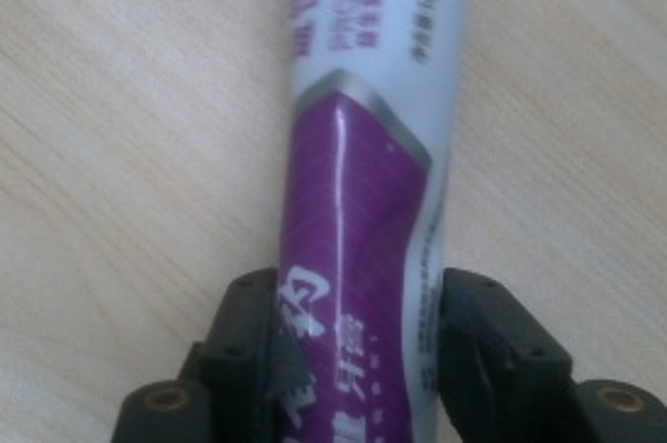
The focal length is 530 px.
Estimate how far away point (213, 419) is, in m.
0.067
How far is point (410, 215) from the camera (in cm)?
8.3
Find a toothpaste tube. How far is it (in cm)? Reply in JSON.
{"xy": [378, 32], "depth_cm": 8.3}
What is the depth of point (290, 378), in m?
0.078
